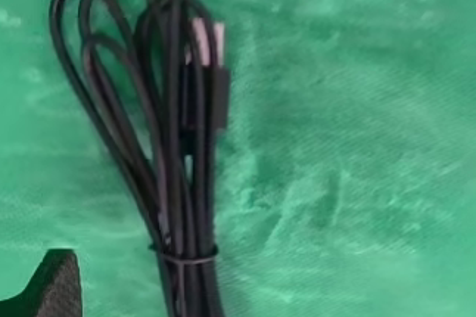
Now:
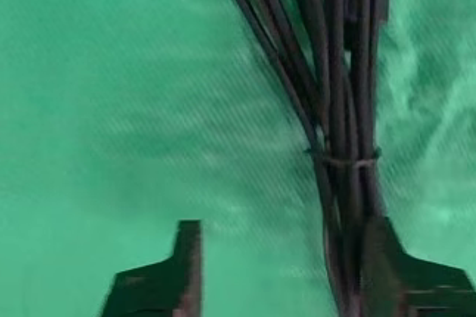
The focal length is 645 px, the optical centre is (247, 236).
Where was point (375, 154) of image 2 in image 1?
[212, 251]
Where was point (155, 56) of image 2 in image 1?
[7, 152]
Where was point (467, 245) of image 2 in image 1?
out of view
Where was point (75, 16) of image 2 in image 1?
out of view
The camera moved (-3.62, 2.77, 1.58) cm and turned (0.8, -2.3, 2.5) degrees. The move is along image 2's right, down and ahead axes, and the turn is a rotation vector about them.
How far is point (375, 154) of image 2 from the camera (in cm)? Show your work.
Same point in image 1: (212, 251)
Lens distortion: small
With the camera's turn undone = (212, 251) rotated by (-0.8, 2.3, -2.5) degrees = (239, 261)
Parallax in x = 239 - 375 = -136 px
Pixels from centre = 239 - 247 = -8 px
Depth = (focal length * move right - pixels from centre * move ahead) / parallax = (645 * (-3.62) - (-8) * 1.58) / (-136) = (-2334.9 - (-12.64)) / (-136) = -2322.26 / (-136) = 17.1 cm
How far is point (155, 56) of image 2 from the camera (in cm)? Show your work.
Same point in image 1: (7, 152)
Lens distortion: small
With the camera's turn undone = (7, 152) rotated by (-0.8, 2.3, -2.5) degrees = (33, 172)
Parallax in x = 33 - 155 = -122 px
Pixels from centre = 33 - 247 = -214 px
Depth = (focal length * move right - pixels from centre * move ahead) / parallax = (645 * (-3.62) - (-214) * 1.58) / (-122) = (-2334.9 - (-338.12)) / (-122) = -1996.78 / (-122) = 16.4 cm
